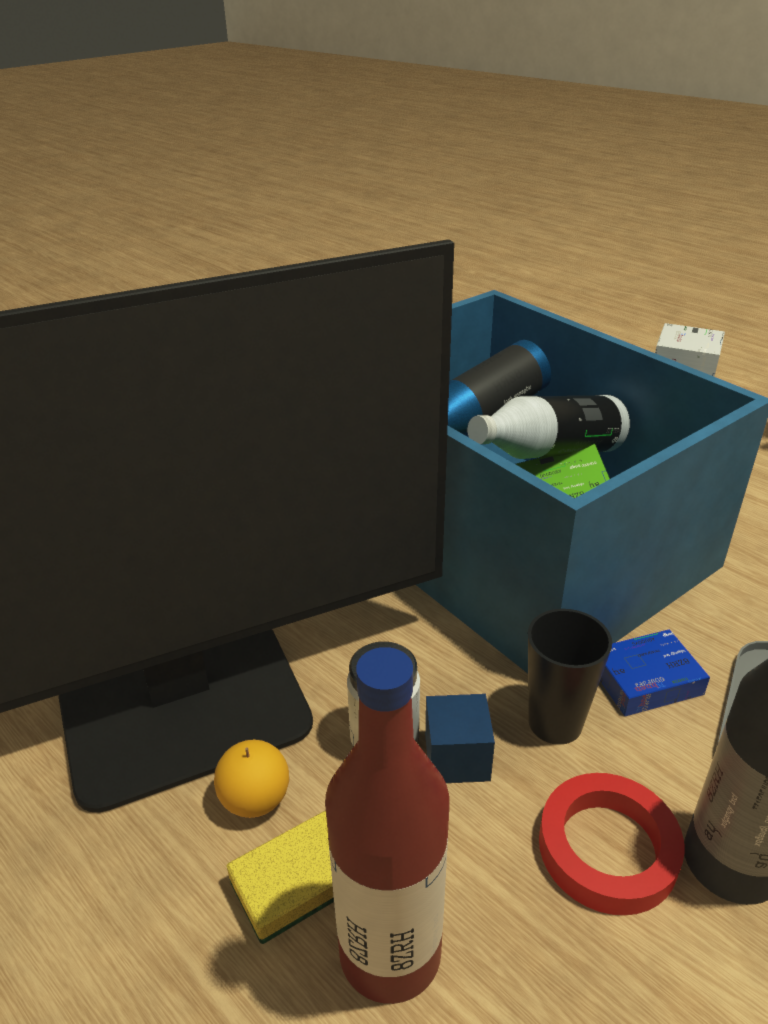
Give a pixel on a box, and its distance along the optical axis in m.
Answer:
(652, 673), 0.787 m

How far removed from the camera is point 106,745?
74.7cm

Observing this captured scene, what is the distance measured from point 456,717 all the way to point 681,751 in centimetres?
21.5

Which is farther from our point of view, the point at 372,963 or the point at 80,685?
the point at 80,685

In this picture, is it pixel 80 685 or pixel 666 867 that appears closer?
pixel 666 867

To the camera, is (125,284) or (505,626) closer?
(505,626)

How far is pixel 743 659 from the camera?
0.832 m

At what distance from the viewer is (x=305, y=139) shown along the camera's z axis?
112.33 inches

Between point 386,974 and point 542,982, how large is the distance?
0.121m

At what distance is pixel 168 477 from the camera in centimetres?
64.2

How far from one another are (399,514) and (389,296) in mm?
214

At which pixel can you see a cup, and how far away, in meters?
[560,683], 0.695 meters

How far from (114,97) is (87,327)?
3630mm

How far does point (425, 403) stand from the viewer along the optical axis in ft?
2.319

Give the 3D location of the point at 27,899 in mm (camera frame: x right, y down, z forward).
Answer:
(-281, 305, 641)

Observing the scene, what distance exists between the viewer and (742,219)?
203.6 centimetres

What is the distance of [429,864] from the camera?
19.19 inches

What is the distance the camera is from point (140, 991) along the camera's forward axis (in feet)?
1.917

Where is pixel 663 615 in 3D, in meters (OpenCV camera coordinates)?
(0.306, 0.113, 0.890)
